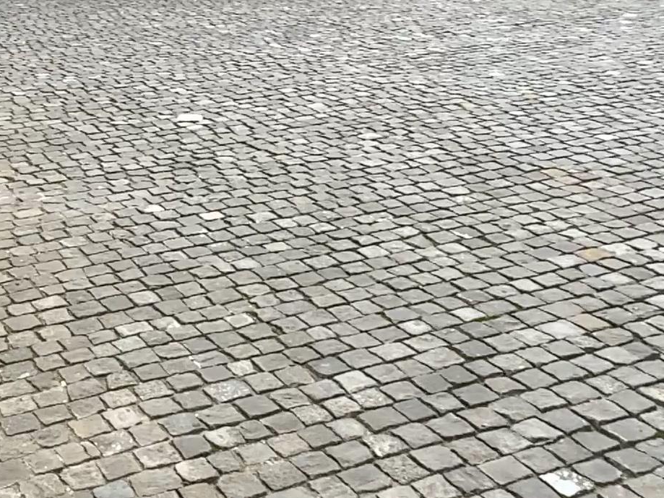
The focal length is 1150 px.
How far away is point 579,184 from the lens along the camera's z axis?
5.12 metres

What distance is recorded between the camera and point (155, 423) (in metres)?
3.06

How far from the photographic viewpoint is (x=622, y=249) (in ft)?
14.3

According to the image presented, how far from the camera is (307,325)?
3.68 m

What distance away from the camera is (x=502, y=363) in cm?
344

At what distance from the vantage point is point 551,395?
3254 millimetres

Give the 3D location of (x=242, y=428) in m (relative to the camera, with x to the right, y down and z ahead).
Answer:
(-0.24, 0.47, 3.05)

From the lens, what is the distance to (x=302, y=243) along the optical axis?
439 cm

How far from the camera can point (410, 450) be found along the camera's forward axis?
2962 millimetres

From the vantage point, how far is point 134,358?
344cm
